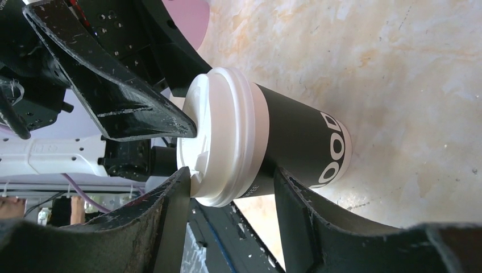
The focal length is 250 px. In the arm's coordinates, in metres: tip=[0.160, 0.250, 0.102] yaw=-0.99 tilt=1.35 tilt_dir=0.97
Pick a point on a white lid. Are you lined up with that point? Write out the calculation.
White lid: at (221, 154)
Spot straight below the gripper: (325, 179)
Gap right in the image: about 0.016 m (measured in the arm's xy plane; from this camera angle, the point appears left of the landing spot)
Gap up in the image: about 0.006 m
Image right, in the arm's axes = (cos(yaw), sin(yaw)) = (cos(-0.99), sin(-0.99)) = (0.549, -0.836)
Image up, in the arm's axes = (-sin(yaw), cos(yaw)) = (0.836, 0.549)
Move = gap right * image right + gap up * image up = 0.016 * (0.549, -0.836) + 0.006 * (0.836, 0.549) = (0.014, -0.010) m
Goal = tip + move = (0.160, 0.250) + (0.014, -0.010) = (0.174, 0.240) m
Length of the move = sqrt(0.014^2 + (-0.010)^2) = 0.017 m
Lined up (within 0.02 m)? 0.017 < 0.02, so yes
